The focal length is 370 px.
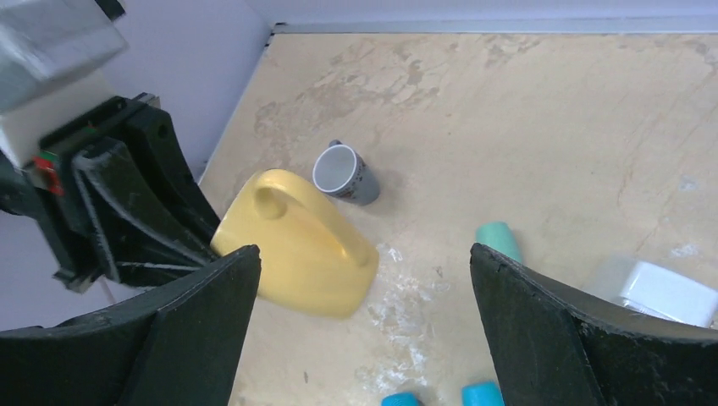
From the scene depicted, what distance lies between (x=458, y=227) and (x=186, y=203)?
0.341m

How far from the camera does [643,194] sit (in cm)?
38.3

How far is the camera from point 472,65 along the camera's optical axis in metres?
0.539

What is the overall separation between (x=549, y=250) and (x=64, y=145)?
427 mm

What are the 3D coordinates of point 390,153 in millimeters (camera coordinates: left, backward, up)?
(-38, -559, 83)

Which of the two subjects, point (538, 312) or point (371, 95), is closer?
point (538, 312)

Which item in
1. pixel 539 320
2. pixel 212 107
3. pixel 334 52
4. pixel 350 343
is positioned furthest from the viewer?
pixel 212 107

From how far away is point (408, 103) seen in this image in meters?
0.572

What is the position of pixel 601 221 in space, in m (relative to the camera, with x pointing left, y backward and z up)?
(-0.255, -0.394, -0.014)

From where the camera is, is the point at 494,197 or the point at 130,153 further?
the point at 494,197

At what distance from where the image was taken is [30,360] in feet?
0.165

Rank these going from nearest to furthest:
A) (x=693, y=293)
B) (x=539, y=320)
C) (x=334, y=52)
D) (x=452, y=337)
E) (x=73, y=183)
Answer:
(x=539, y=320) < (x=73, y=183) < (x=693, y=293) < (x=452, y=337) < (x=334, y=52)

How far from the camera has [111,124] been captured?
7.01 inches

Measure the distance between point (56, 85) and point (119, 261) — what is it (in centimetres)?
10.0

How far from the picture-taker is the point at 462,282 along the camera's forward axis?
1.460ft

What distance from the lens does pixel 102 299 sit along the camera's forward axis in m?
0.743

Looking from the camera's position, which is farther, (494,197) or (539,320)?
(494,197)

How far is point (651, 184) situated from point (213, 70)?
2.632ft

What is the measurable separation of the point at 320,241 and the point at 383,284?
0.924ft

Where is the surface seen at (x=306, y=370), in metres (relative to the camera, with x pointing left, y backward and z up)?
(0.083, -0.511, -0.227)

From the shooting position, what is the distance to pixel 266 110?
742 millimetres

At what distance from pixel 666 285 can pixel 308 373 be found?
0.436 m

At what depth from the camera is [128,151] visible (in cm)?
17.7
